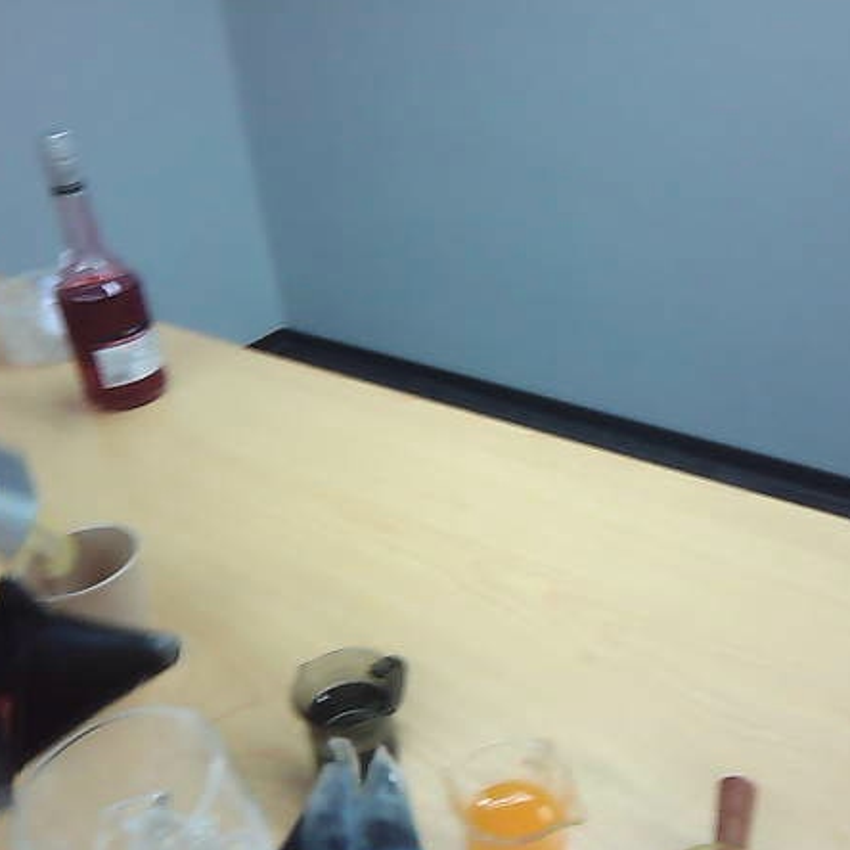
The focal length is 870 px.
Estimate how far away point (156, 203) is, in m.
2.473
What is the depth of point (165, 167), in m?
2.465
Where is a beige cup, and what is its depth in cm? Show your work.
Pixel: (104, 584)
Opposite edges: (25, 575), (142, 575)
Size in pixels = 142 - 25 = 117 px
Actual size ~ 7.5 cm
Distance from the camera = focal length * actual size / size in pixels = 870 * 7.5 / 117 = 55.8 cm
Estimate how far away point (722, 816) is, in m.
0.422
